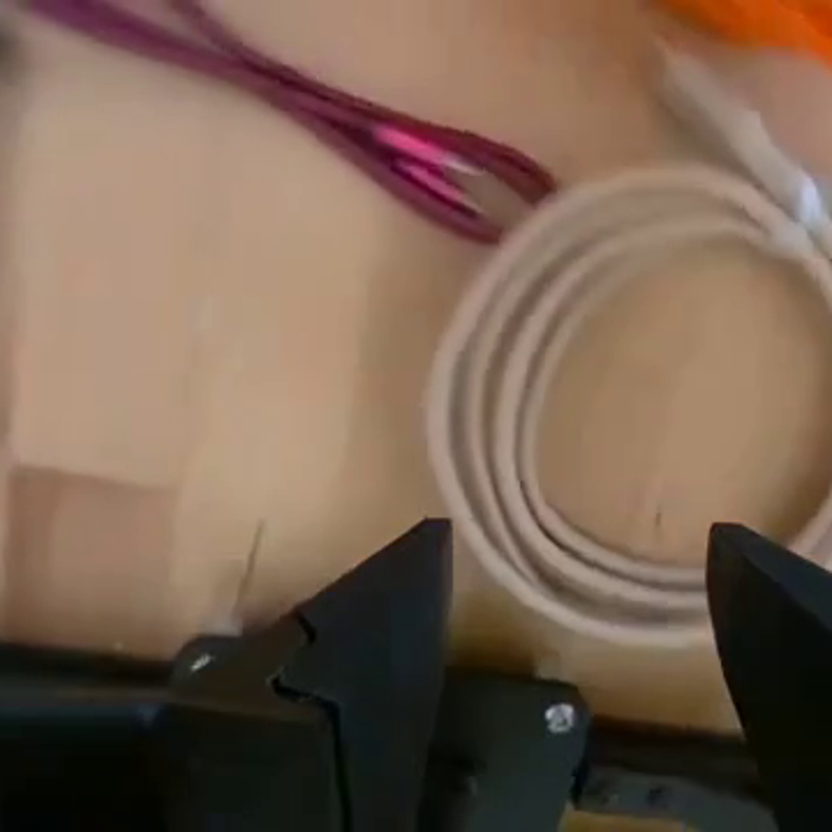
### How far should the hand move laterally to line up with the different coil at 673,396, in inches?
right 1.6

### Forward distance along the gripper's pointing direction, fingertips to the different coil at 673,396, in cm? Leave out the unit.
12.5

